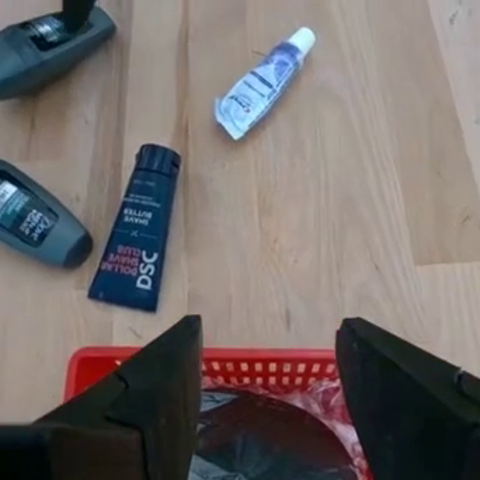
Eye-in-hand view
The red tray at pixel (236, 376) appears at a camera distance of 220 mm.
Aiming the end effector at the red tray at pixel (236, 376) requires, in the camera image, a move down.
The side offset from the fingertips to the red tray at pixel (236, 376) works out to 5 mm to the left.
